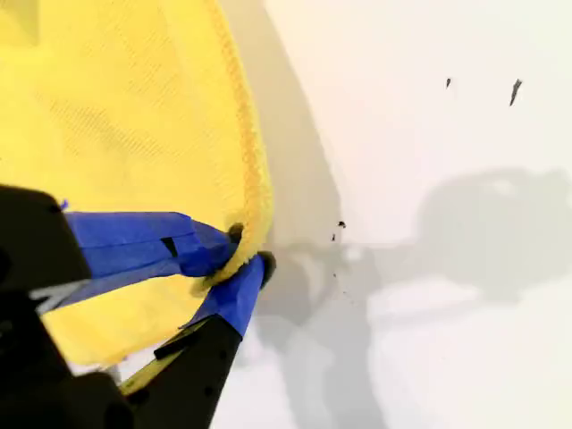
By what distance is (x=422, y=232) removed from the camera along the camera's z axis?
0.165 m

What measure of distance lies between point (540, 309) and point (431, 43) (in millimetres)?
109

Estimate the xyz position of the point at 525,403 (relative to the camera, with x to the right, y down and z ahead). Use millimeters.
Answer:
(94, 75, 161)

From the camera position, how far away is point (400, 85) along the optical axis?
160 mm

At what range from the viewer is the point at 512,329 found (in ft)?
0.520

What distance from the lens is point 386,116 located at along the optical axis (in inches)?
6.43

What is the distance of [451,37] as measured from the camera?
0.493ft

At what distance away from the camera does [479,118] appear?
0.496 ft

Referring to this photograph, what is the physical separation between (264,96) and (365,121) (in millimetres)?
47

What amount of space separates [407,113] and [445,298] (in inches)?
3.03

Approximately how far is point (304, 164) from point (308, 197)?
0.049ft

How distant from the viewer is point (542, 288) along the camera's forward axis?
152 mm

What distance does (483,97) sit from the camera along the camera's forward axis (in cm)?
15.0

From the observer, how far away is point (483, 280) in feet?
0.524

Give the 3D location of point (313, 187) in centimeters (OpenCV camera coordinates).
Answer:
(1.1, -1.2, 18.0)

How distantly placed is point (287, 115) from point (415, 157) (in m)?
0.058

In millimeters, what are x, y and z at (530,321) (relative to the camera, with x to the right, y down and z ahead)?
(92, 41, 156)

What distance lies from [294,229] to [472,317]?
8.3 cm
